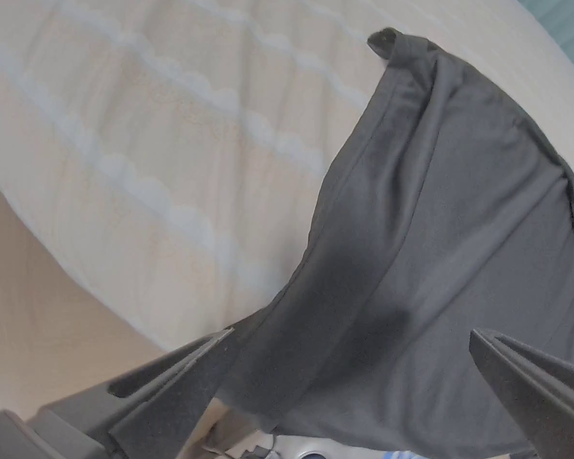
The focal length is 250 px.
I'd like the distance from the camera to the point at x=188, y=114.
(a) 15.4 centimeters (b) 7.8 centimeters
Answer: (a)
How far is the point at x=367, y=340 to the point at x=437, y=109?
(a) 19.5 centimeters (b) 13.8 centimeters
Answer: (a)
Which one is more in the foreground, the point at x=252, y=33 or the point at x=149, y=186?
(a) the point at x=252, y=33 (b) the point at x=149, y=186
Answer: (b)
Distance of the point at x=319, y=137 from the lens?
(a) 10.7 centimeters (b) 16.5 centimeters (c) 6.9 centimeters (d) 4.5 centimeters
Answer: (b)
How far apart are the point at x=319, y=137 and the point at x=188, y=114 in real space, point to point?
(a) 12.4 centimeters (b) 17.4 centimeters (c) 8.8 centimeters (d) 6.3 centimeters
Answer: (c)
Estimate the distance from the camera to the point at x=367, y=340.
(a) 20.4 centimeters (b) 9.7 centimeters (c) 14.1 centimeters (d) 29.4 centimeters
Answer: (c)
